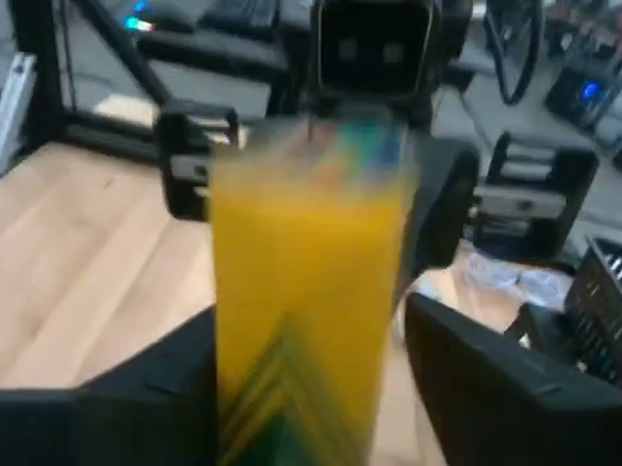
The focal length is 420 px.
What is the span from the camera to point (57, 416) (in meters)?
0.033

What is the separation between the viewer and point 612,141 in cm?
375.7

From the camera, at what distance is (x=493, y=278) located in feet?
1.723

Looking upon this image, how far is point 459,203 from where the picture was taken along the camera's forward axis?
166 millimetres

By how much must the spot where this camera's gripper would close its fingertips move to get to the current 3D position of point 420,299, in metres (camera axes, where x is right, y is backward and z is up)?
(0.020, 0.009, 0.003)

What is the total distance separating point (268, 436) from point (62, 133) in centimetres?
57.9

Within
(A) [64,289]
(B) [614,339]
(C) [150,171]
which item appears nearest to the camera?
(B) [614,339]

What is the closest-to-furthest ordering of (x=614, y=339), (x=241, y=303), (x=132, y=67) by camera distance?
(x=241, y=303) < (x=614, y=339) < (x=132, y=67)

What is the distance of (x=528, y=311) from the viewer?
0.962 feet

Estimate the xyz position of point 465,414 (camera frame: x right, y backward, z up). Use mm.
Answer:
(28, -77, -33)

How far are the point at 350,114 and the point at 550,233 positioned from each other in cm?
10.2

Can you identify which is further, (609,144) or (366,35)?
(609,144)

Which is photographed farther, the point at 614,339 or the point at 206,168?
the point at 614,339

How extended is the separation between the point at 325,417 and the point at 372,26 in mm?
156

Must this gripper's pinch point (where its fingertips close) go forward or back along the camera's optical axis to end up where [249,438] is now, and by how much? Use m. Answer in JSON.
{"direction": "back", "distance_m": 0.040}

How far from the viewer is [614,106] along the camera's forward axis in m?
3.969

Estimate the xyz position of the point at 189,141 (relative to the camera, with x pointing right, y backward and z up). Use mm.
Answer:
(-56, -193, 42)

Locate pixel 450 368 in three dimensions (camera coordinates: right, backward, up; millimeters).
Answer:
(27, -82, -26)

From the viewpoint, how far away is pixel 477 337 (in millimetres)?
79

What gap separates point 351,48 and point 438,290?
36.8 cm

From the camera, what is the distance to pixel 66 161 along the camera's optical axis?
511 mm

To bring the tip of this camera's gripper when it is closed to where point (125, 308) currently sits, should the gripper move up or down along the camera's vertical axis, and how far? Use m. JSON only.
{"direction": "down", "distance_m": 0.048}

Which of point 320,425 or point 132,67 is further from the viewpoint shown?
point 132,67

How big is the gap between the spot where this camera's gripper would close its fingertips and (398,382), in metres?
0.305

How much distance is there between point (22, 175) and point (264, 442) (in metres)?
0.526

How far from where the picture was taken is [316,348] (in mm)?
62

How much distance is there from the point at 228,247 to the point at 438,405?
0.190 ft
